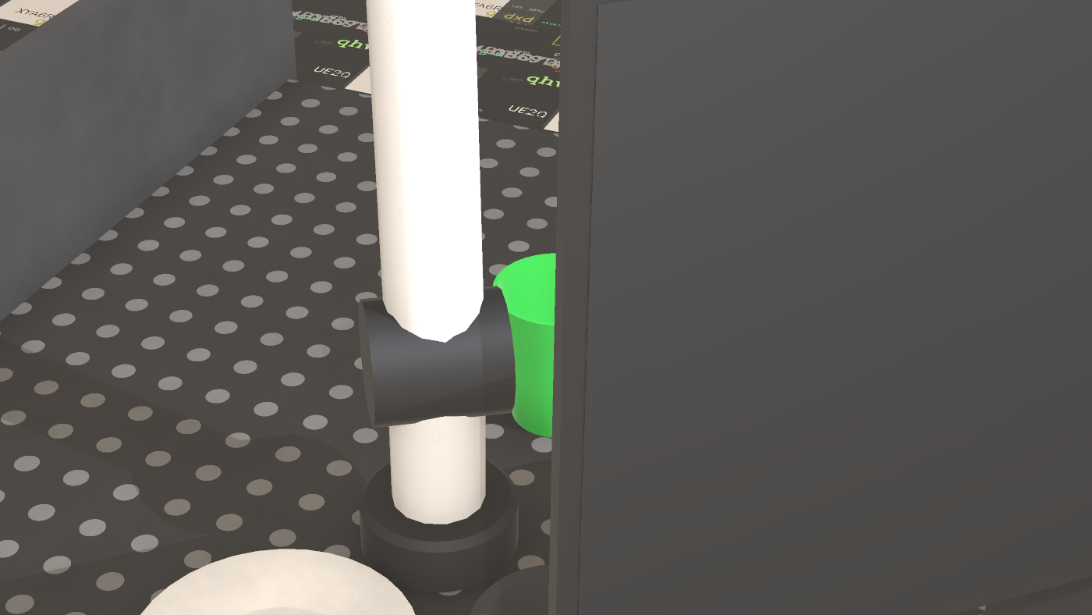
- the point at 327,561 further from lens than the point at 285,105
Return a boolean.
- False
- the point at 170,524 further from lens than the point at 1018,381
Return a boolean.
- True
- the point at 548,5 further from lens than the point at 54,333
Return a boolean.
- True
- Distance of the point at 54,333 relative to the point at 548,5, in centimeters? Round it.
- Around 265 cm.
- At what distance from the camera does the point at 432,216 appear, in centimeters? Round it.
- Around 86 cm.
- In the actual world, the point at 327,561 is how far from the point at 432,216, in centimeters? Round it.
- Around 21 cm.
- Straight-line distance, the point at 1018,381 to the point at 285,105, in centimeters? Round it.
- Around 82 cm.
